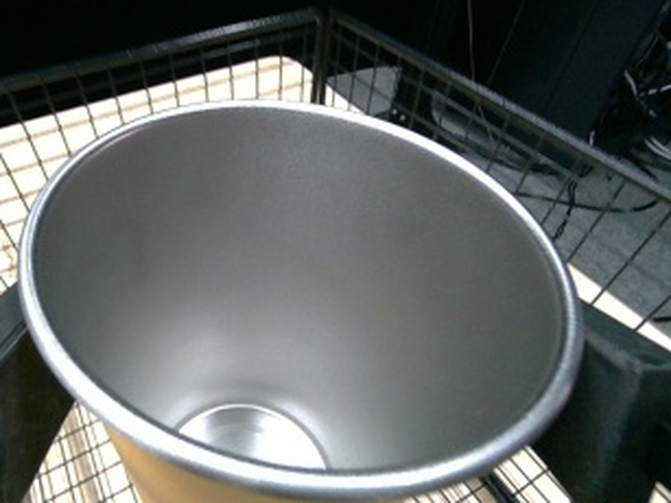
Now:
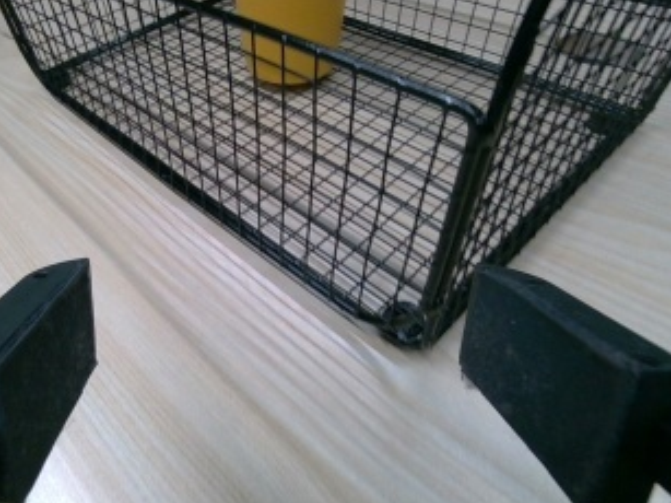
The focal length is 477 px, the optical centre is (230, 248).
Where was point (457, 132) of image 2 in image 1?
out of view
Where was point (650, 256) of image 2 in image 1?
out of view
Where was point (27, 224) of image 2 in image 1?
out of view
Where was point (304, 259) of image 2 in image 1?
out of view
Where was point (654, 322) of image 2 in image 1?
out of view
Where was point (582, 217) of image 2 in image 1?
out of view
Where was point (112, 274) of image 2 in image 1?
out of view
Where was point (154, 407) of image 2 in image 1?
out of view
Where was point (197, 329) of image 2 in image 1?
out of view
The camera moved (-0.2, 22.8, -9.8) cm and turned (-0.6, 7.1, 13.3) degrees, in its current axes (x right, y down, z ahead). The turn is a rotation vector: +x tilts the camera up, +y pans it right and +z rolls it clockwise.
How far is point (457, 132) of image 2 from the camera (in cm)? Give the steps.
Match in image 1: out of view, so can't triangulate
Depth ≈ 25.8 cm
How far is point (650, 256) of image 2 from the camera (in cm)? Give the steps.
Match in image 1: out of view, so can't triangulate
Depth ≈ 19.8 cm
